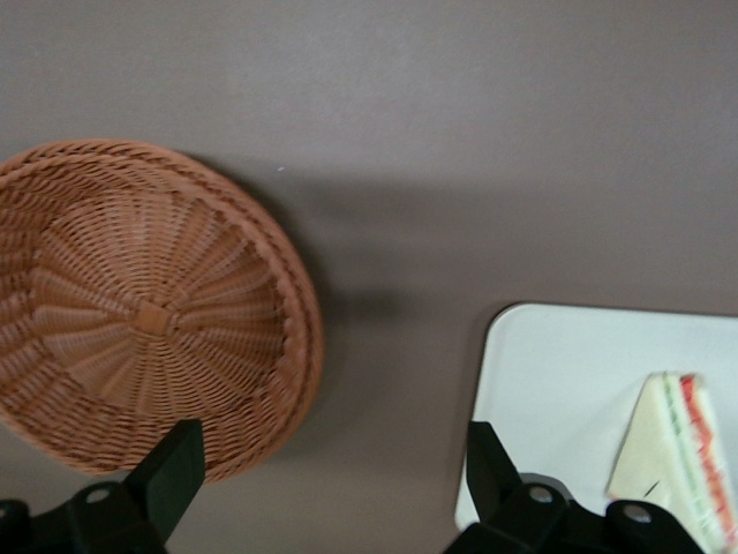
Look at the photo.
Across and up/down, how far is the sandwich at x=675, y=456 from where the TCP is pointing? Answer in a sentence.
=> I'd say 273 millimeters to the right and 131 millimeters down.
does the whole woven bowl at x=143, y=306 fall within 630 millimeters of gripper tips
Reply YES or NO.
=> YES
is the tray at x=554, y=381 on the gripper's right side
Reply YES or NO.
=> YES
